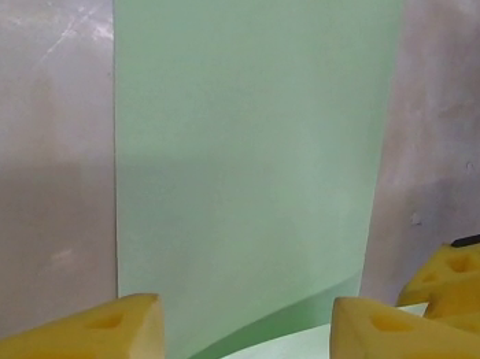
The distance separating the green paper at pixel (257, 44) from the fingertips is 0.061 metres.
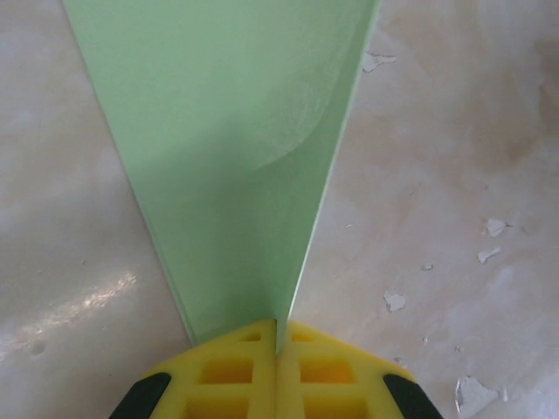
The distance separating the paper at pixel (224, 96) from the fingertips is 0.069 metres.
